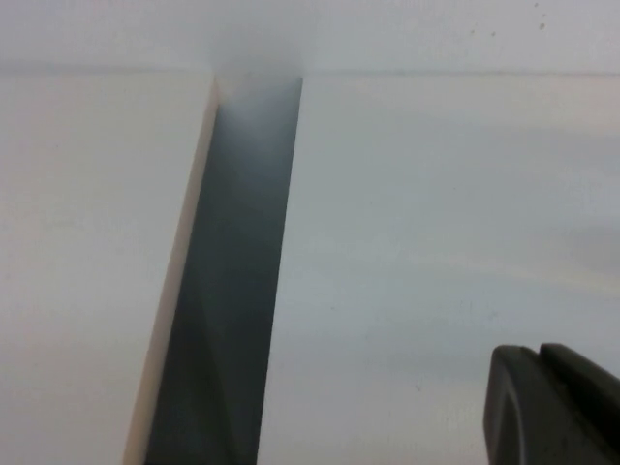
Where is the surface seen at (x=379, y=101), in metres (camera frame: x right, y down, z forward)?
(0.058, -0.117, 0.475)

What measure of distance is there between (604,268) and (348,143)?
0.632ft

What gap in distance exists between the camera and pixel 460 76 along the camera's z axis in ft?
1.616

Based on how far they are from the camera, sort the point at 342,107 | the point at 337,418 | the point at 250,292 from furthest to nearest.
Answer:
the point at 250,292 → the point at 342,107 → the point at 337,418

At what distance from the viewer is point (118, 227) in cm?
40.1

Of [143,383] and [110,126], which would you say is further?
[110,126]

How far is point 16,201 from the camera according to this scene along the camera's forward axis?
416mm

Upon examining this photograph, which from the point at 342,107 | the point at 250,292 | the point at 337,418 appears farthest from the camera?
the point at 250,292

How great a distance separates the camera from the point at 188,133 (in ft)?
1.562

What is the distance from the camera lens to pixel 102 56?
19.89 inches

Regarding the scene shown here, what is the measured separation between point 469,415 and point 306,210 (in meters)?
0.168

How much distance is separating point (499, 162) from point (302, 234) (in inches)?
6.09

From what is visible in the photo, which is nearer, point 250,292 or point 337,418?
point 337,418

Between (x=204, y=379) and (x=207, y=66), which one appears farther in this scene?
(x=204, y=379)

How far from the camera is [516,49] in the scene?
18.57 inches

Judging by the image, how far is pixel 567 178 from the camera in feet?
1.326

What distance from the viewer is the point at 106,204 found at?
415mm

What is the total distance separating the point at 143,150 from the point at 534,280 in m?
0.299

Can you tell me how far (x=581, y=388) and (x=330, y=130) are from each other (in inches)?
14.80

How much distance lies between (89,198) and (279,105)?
18.7 centimetres

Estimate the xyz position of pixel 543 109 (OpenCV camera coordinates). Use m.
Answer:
(0.187, -0.107, 0.467)

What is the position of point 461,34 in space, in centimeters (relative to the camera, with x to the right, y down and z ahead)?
(12.2, -16.7, 46.6)

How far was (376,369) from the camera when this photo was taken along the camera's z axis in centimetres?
31.9
